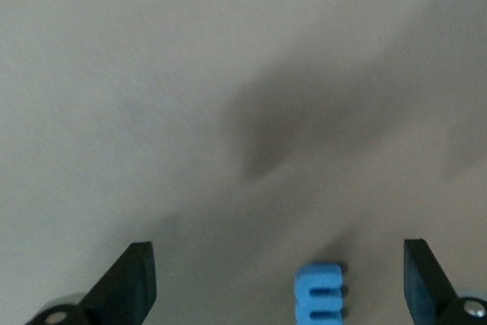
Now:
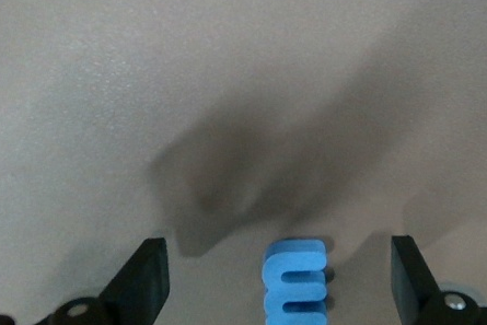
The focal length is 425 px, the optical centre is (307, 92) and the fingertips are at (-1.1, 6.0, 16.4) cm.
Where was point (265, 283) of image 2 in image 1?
[296, 296]
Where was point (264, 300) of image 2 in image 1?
[295, 310]
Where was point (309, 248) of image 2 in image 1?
[329, 271]
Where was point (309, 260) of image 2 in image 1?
[329, 280]
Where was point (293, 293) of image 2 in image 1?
[318, 305]
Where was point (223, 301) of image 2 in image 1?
[263, 310]
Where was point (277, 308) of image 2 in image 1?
[305, 316]
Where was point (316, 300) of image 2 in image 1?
[335, 310]
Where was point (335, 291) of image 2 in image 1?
[350, 302]
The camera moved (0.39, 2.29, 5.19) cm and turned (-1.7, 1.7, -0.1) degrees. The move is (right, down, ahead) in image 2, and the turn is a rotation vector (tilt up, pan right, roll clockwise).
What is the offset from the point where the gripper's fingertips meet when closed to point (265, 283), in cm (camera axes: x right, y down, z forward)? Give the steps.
Same point in image 1: (296, 296)
Lens distortion: small
Corrected for the turn = (296, 296) rotated by (1.7, -1.7, 0.1) degrees = (283, 281)
Shift in x = 283 - 265 = 18 px
Pixels from centre = 283 - 307 = -24 px
Depth = (focal length × move right - pixels from centre × move ahead) / shift = (425 × 0.39 - (-24) × 5.19) / 18 = (165.75 - (-124.56)) / 18 = 290.31 / 18 = 16.1 cm
Right of the camera = (x - centre x) × depth / focal length = (265 - 307) × 16.1 / 425 = -1.6 cm
Down from the camera = (y - centre y) × depth / focal length = (283 - 92) × 16.1 / 425 = 7.2 cm
Offset = (right, down, depth) - fingertips = (-1.6, 7.2, 16.1) - (-1.1, 6.0, 16.4) = (-0.5, 1.2, -0.3) cm
If I closed now, would that point be between the fingertips? maybe
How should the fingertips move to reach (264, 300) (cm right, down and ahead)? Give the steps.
Same point in image 1: (295, 310)
Lens distortion: small
Corrected for the turn = (295, 310) rotated by (1.7, -1.7, 0.1) degrees = (282, 295)
Shift in x = 282 - 264 = 18 px
Pixels from centre = 282 - 307 = -25 px
Depth = (focal length × move right - pixels from centre × move ahead) / shift = (425 × 0.39 - (-25) × 5.19) / 18 = (165.75 - (-129.75)) / 18 = 295.5 / 18 = 16.4 cm
Right of the camera = (x - centre x) × depth / focal length = (264 - 307) × 16.4 / 425 = -1.7 cm
Down from the camera = (y - centre y) × depth / focal length = (300 - 92) × 16.4 / 425 = 8.0 cm
Offset = (right, down, depth) - fingertips = (-1.7, 8.0, 16.4) - (-1.1, 6.0, 16.4) = (-0.6, 2.0, 0.0) cm
If I closed now, would that point be between the fingertips? no
